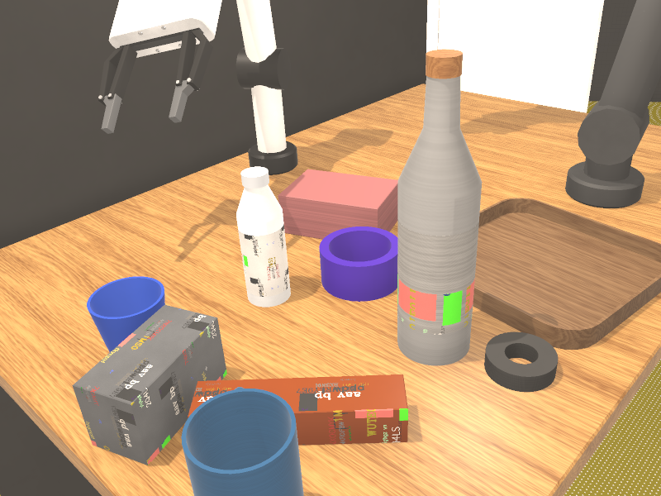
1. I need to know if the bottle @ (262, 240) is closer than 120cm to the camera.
Yes
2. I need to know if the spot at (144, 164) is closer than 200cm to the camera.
Yes
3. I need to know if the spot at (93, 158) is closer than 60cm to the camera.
No
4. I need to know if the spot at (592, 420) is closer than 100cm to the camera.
Yes
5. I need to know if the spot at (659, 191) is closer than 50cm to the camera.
No
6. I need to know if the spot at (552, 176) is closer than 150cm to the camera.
Yes
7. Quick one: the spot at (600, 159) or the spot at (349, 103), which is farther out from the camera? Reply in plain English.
The spot at (349, 103) is further.
